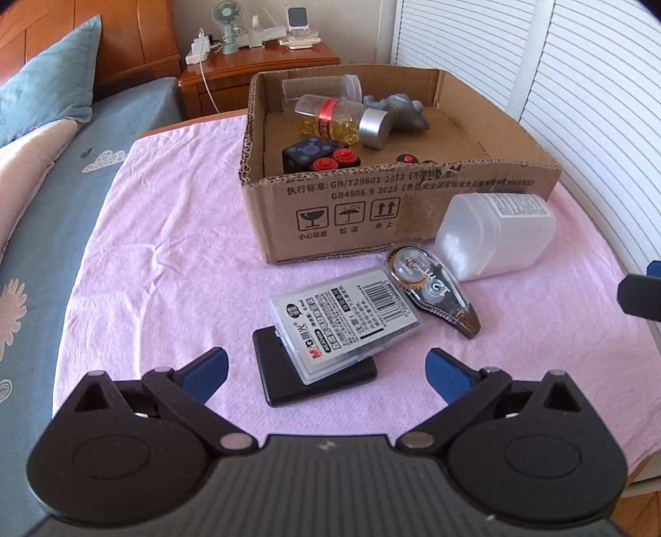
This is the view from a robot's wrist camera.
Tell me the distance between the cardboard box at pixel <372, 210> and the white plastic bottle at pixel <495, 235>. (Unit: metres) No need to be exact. 0.08
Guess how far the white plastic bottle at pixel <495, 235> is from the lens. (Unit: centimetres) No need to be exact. 17
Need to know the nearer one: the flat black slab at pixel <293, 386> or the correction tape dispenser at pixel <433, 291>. flat black slab
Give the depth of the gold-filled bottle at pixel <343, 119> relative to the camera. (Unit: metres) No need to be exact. 0.26
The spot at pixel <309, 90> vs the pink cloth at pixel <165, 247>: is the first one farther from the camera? yes
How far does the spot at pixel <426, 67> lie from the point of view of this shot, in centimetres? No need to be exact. 86
